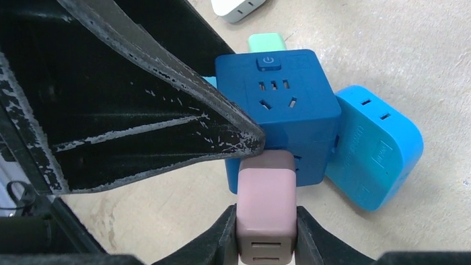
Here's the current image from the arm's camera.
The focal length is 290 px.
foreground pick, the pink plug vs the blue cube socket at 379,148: the pink plug
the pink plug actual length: 5cm
